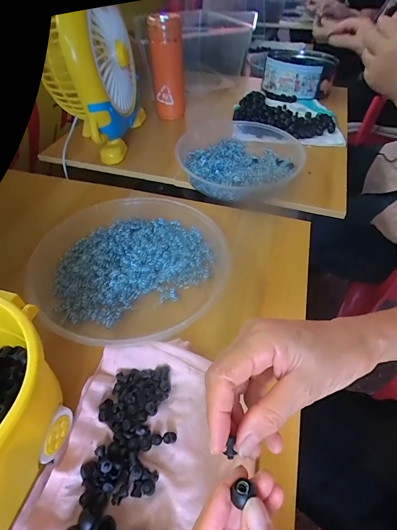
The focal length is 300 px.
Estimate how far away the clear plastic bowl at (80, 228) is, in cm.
37.9
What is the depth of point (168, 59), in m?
0.597
